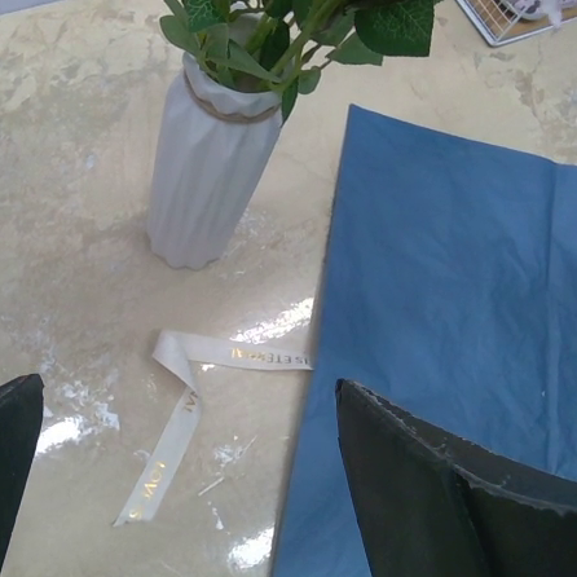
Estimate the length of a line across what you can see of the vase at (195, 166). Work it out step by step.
Real size ≈ 7.7 cm
Edges: (157, 149), (252, 192)
Size in pixels = √((252 - 157)² + (192 - 149)²) = 104 px
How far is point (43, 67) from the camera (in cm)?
53.6
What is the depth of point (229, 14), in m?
0.217
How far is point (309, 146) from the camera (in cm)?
56.9
